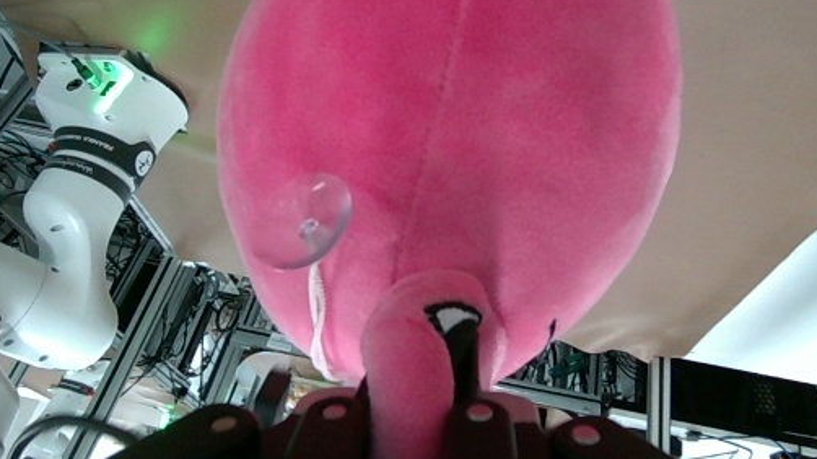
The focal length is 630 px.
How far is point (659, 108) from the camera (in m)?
0.180
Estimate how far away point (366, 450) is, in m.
0.115
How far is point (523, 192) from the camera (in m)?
0.159
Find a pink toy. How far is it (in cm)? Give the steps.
Pixel: (454, 46)
Endpoints: (239, 32), (602, 291)
Size in pixels = sqrt((602 - 239)^2 + (291 - 32)^2) = 446 px
Real size: about 12.6 cm
Depth = focal length * real size / size in pixels = 630 * 12.6 / 446 = 17.8 cm
